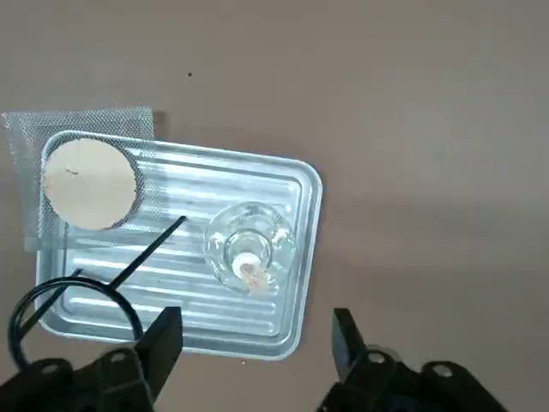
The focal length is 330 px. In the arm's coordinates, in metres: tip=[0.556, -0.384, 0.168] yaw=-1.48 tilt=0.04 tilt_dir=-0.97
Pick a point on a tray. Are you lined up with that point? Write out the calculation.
Tray: pixel (201, 180)
Spot straight below the gripper: (262, 271)
Offset right in the image ≈ -0.059 m
Offset up in the image ≈ 0.062 m
Image right, in the arm's axes = (cos(yaw), sin(yaw)) = (cos(-1.48), sin(-1.48)) = (0.091, -0.996)
Image up, in the arm's axes = (-sin(yaw), cos(yaw)) = (0.996, 0.091)
Move = offset right × image right + offset up × image up = -0.059 × (0.091, -0.996) + 0.062 × (0.996, 0.091) = (0.056, 0.064) m
Target = tip + move = (0.556, -0.384) + (0.056, 0.064) = (0.612, -0.320) m
Distance to move = √(0.056² + 0.064²) = 0.085 m
Lined up (within 0.02 m)? 0.085 ≥ 0.02, so no
